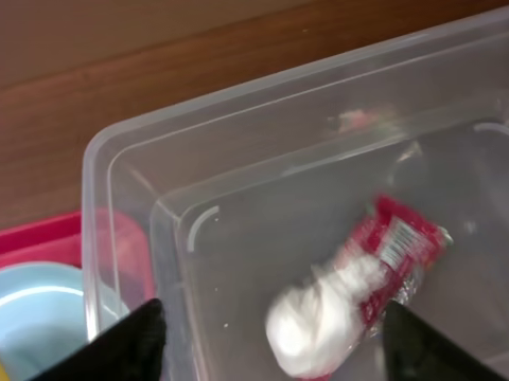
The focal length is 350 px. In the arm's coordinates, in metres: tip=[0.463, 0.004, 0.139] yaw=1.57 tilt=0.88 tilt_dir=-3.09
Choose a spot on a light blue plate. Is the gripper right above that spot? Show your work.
Light blue plate: pixel (16, 310)
Spot straight below the gripper: (285, 335)
Error right in the image: about -0.192 m
Error up in the image: about 0.017 m
Image right, in the arm's axes = (cos(yaw), sin(yaw)) = (cos(1.57), sin(1.57)) = (0.001, 1.000)
Image up, in the arm's axes = (-sin(yaw), cos(yaw)) = (-1.000, 0.001)
Move = error right * image right + error up * image up = -0.192 * (0.001, 1.000) + 0.017 * (-1.000, 0.001) = (-0.017, -0.192) m
New position = tip + move = (0.463, 0.004) + (-0.017, -0.192) = (0.446, -0.188) m
Length of the move = sqrt((-0.017)^2 + (-0.192)^2) = 0.193 m
Lined up (within 0.02 m)? 0.193 >= 0.02, so no
